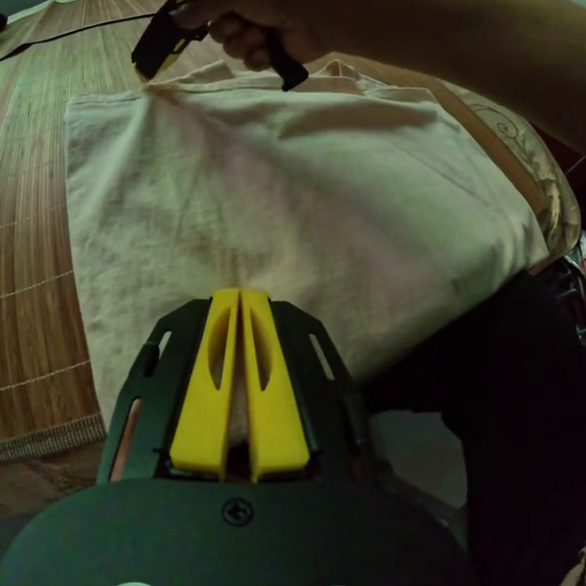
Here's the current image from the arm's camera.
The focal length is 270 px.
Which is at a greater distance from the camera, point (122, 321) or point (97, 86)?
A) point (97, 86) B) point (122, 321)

A

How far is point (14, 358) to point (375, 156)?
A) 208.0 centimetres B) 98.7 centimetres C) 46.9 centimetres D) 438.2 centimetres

C

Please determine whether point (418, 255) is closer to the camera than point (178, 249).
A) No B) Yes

A

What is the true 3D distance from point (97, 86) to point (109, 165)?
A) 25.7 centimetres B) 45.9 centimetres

A

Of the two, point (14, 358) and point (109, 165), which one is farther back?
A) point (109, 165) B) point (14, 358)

A

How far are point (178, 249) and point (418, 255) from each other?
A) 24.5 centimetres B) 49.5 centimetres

A

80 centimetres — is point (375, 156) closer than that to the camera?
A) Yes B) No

A

